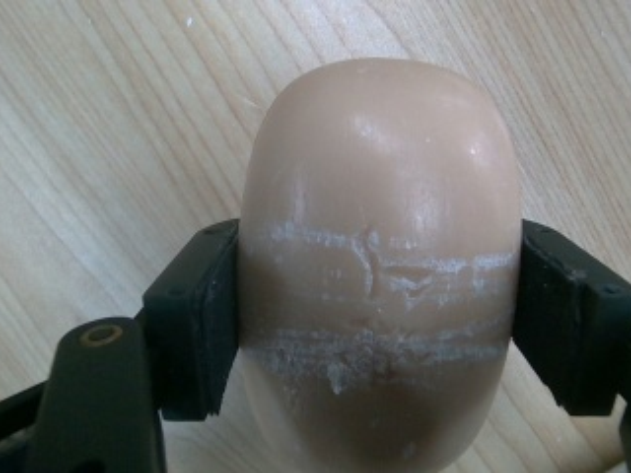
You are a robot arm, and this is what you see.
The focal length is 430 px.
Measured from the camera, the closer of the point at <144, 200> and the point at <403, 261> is the point at <403, 261>.
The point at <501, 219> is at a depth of 0.078 m.
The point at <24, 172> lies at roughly 0.130 m from the camera.
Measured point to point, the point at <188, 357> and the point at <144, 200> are 0.073 m apart.
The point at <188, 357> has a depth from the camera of 0.071 m.
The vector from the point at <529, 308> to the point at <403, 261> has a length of 0.031 m.
